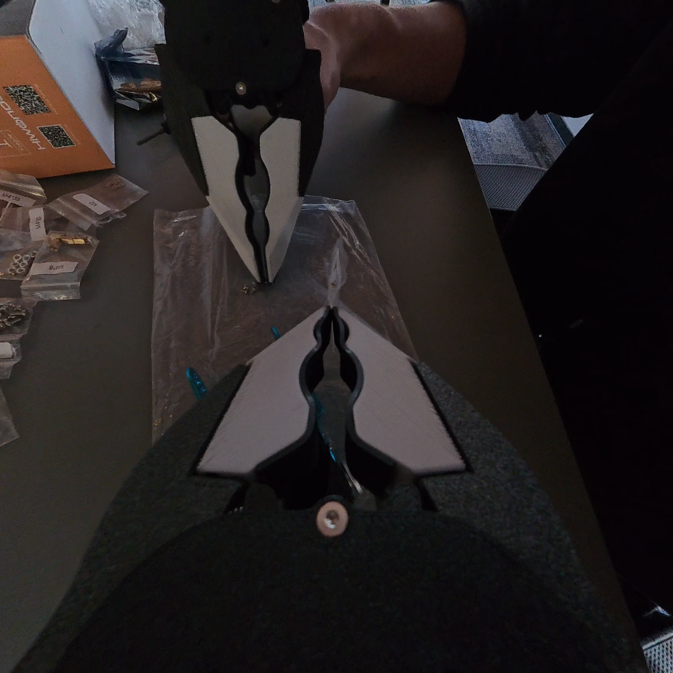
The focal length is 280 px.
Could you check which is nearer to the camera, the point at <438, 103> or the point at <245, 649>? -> It's the point at <245, 649>.
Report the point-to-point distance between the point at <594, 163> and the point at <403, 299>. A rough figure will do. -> approx 18cm
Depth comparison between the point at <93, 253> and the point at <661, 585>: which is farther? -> The point at <93, 253> is the more distant one.
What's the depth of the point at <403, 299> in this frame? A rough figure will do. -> The point at <403, 299> sits about 22cm away.
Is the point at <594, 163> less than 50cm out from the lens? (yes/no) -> Yes.
